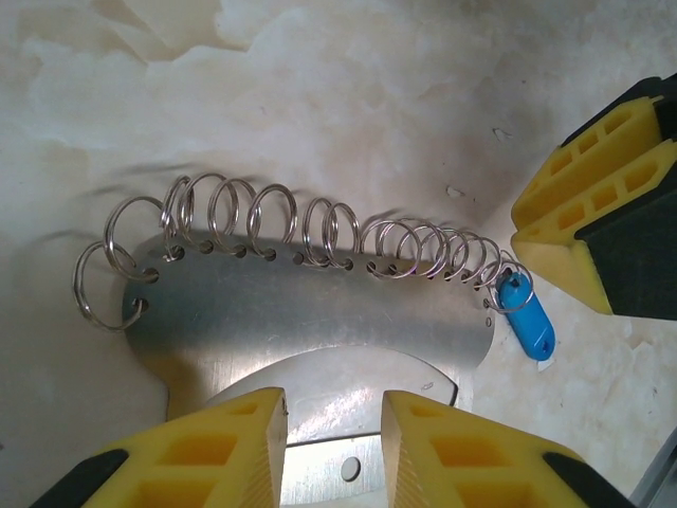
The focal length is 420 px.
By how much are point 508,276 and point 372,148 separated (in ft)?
0.29

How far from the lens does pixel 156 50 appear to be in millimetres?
126

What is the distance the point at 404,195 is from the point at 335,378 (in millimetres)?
78

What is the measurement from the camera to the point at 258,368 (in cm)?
13.0

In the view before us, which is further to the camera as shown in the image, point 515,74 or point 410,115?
point 515,74

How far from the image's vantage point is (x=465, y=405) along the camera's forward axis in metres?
0.17

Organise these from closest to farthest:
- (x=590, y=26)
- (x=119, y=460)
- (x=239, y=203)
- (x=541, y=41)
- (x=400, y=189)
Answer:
(x=119, y=460) → (x=239, y=203) → (x=400, y=189) → (x=541, y=41) → (x=590, y=26)

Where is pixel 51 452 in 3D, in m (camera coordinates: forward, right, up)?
(0.101, -0.069, -0.048)

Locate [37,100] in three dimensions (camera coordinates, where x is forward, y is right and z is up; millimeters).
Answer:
(108, -78, 42)

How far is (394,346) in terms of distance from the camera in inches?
6.25

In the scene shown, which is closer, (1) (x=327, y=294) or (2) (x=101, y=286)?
(2) (x=101, y=286)

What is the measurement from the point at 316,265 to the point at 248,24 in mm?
87

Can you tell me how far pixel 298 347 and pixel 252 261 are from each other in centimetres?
3.2

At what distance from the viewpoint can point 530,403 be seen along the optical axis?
197 mm

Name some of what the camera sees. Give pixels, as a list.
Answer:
- keyring [348,235]

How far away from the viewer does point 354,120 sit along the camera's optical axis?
163mm

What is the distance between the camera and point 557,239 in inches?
5.53

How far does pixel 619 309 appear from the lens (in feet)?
0.46
